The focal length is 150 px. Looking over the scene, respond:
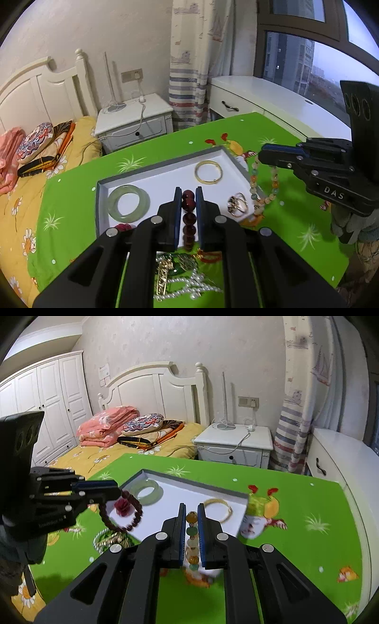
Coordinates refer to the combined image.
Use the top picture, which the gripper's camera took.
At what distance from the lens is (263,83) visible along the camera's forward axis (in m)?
0.709

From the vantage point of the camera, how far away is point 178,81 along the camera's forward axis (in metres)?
0.890

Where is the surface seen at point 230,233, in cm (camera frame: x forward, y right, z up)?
(6.8, 2.2, -4.1)

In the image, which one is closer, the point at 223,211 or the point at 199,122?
the point at 223,211

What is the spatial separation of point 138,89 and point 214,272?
49.81 inches

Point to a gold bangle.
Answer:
(208, 171)

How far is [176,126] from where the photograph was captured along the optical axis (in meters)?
1.084

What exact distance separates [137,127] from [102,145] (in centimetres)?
26.3

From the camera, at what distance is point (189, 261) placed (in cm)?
17.5

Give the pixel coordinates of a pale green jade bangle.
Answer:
(129, 203)

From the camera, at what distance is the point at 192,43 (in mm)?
729

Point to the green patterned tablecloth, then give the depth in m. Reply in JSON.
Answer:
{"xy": [78, 189], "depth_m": 0.274}

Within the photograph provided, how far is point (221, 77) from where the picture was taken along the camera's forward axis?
757 mm

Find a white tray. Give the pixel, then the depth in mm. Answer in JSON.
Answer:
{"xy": [165, 175], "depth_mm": 306}

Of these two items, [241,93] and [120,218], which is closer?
[120,218]

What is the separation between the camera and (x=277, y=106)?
0.451 meters

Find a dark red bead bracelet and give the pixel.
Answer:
(188,217)

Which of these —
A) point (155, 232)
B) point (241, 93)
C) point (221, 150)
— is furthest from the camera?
point (241, 93)

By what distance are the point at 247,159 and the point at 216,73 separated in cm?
65.8

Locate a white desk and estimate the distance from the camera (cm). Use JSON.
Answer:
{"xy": [260, 95], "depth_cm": 53.8}

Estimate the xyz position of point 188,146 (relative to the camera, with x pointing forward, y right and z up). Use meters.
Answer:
(0.380, -0.001, 0.023)

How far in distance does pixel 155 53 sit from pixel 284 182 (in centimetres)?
122.0

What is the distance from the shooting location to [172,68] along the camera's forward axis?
0.865 m
